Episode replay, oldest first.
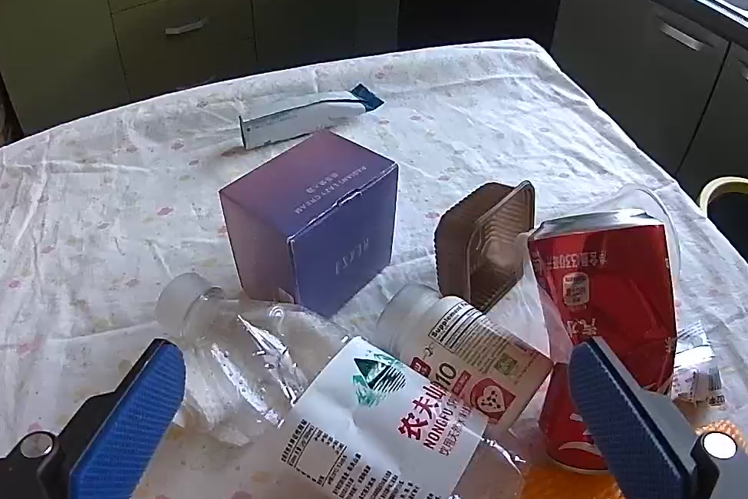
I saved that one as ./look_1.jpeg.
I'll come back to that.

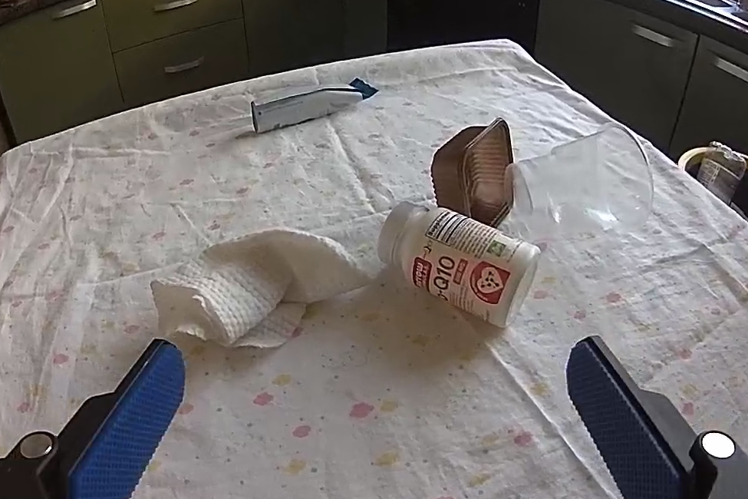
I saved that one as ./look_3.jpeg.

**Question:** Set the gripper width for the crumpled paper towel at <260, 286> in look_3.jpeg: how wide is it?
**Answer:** 2.4 inches

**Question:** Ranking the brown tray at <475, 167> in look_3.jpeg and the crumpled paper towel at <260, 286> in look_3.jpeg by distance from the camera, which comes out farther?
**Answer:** the brown tray

